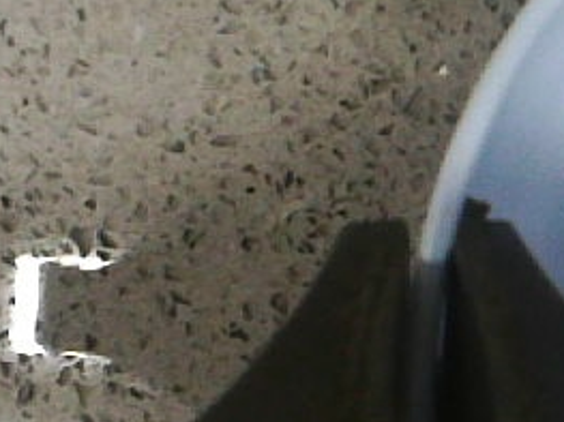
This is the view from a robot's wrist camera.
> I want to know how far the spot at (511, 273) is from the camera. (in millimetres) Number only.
105
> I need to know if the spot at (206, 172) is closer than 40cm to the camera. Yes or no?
Yes.
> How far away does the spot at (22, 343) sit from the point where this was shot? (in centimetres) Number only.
17.0
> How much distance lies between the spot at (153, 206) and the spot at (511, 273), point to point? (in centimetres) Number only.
7.5
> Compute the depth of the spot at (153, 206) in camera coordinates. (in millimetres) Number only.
167
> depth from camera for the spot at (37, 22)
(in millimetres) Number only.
165
